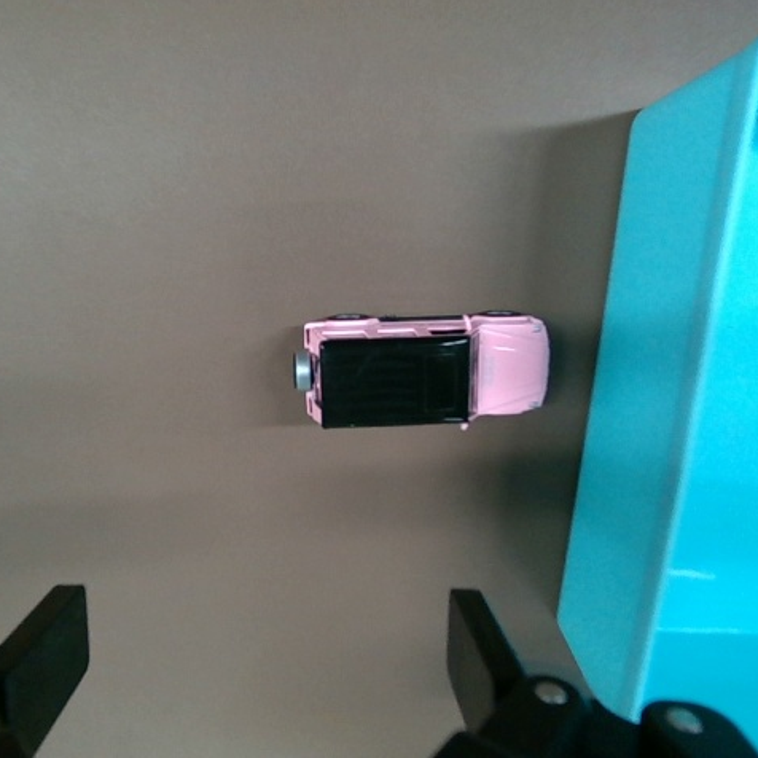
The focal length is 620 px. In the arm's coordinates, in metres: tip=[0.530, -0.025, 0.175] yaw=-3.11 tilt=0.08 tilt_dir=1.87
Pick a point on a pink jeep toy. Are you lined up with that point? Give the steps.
Pink jeep toy: at (368, 371)
Going straight down, the gripper lands at: (284, 423)
Gap right in the image ≈ 0.041 m
Gap up in the image ≈ 0.037 m
Image right, in the arm's axes = (cos(yaw), sin(yaw)) = (cos(-3.11), sin(-3.11)) = (-1.000, -0.032)
Image up, in the arm's axes = (-sin(yaw), cos(yaw)) = (0.032, -1.000)
Move = gap right × image right + gap up × image up = 0.041 × (-1.000, -0.032) + 0.037 × (0.032, -1.000) = (-0.040, -0.038) m
New position = tip + move = (0.530, -0.025) + (-0.040, -0.038) = (0.490, -0.063) m
Length of the move = √((-0.040)² + (-0.038)²) = 0.055 m
Lined up (within 0.02 m)? 0.055 ≥ 0.02, so no
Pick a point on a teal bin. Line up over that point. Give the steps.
Teal bin: at (690, 586)
Going straight down, the gripper lands at: (284, 423)
Gap right in the image ≈ 0.243 m
Gap up in the image ≈ -0.110 m
Image right, in the arm's axes = (cos(yaw), sin(yaw)) = (cos(-3.11), sin(-3.11)) = (-1.000, -0.032)
Image up, in the arm's axes = (-sin(yaw), cos(yaw)) = (0.032, -1.000)
Move = gap right × image right + gap up × image up = 0.243 × (-1.000, -0.032) + (-0.110) × (0.032, -1.000) = (-0.247, 0.102) m
New position = tip + move = (0.530, -0.025) + (-0.247, 0.102) = (0.283, 0.077) m
Length of the move = √((-0.247)² + 0.102²) = 0.267 m
Lined up already (within 0.02 m)? 0.267 ≥ 0.02, so no
